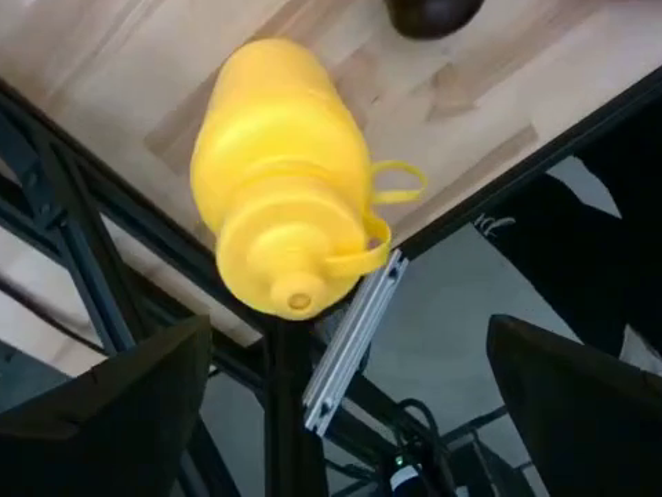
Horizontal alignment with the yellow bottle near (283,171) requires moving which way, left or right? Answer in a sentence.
The yellow bottle near (283,171) is positioned to the gripper's left.
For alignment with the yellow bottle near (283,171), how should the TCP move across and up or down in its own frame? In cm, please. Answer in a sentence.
To line the gripper up with the yellow bottle near (283,171) in its own frame, it should move 2.0 cm to the left and 3.1 cm up.
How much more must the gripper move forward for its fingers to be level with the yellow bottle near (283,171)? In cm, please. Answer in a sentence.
For the fingertips to be even with the yellow bottle near (283,171), the arm must advance 4.4 cm.
